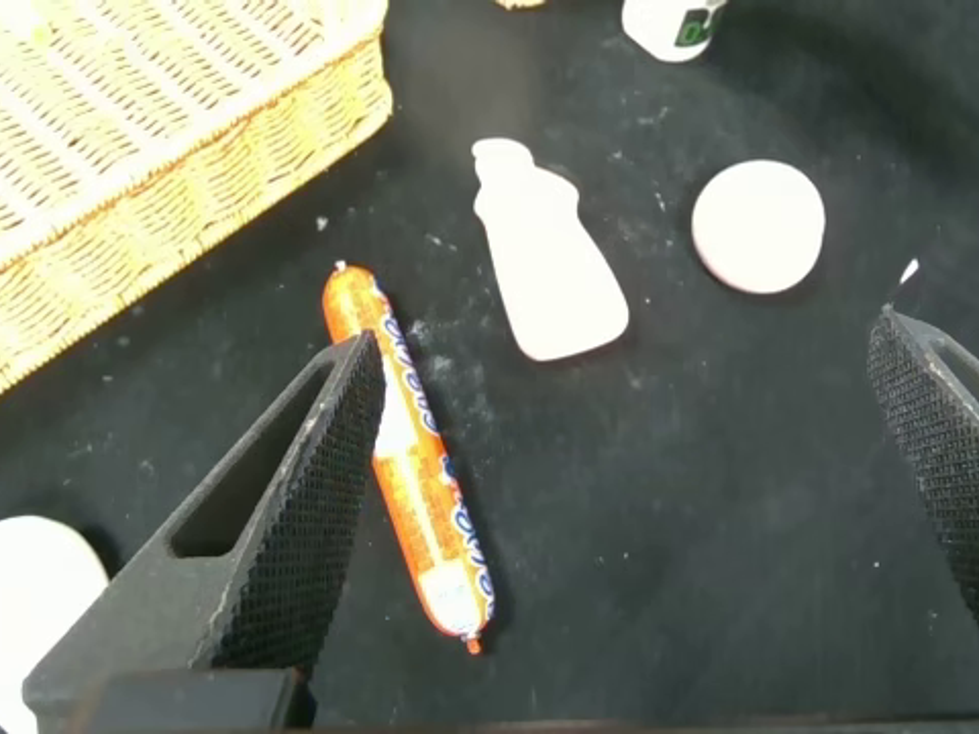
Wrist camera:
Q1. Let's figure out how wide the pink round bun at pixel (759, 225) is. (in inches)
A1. Just about 2.6 inches.

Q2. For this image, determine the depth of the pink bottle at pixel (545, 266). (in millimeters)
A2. I'd estimate 308 millimeters.

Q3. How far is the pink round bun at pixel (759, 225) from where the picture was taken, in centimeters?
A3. Looks like 33.1 centimeters.

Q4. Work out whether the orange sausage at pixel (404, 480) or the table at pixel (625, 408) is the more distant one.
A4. The table is further away.

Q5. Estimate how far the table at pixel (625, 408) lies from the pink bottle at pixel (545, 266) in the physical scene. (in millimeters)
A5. Around 77 millimeters.

